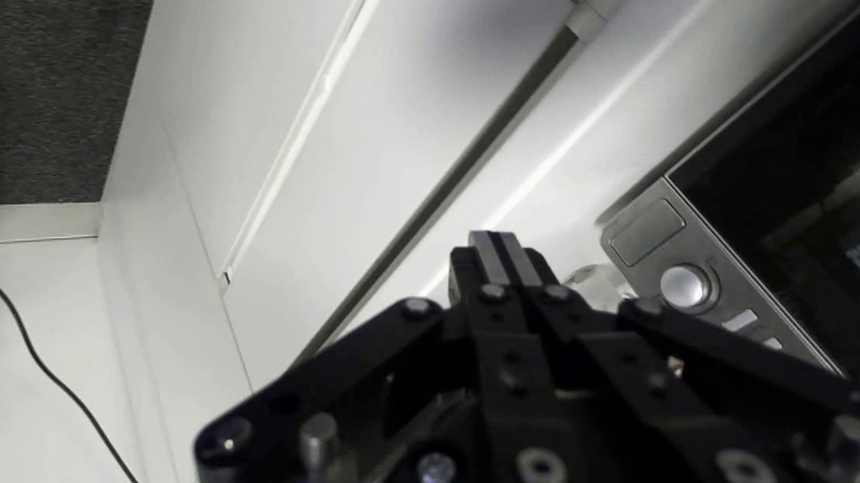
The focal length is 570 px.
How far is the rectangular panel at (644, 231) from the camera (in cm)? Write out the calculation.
True size ≈ 6.3 cm
Edge pixels: (616, 253), (676, 208)
Size in pixels = √((676 - 616)² + (253 - 208)²) = 75 px
Distance = focal length × true size / size in pixels = 570 × 6.3 / 75 = 47.9 cm
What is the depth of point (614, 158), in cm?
40.8
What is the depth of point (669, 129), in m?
0.403
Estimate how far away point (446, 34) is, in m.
0.462
